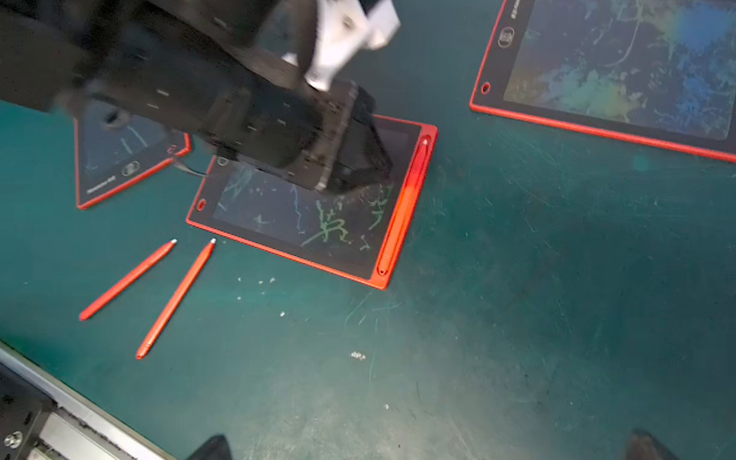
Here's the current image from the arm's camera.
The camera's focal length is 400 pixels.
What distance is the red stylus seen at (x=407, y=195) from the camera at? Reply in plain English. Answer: Its depth is about 14.0 inches.
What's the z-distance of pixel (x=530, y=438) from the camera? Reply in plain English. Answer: Looks like 10.4 inches.
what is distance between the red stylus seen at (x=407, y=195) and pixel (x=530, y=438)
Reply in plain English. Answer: I'd say 7.9 inches.
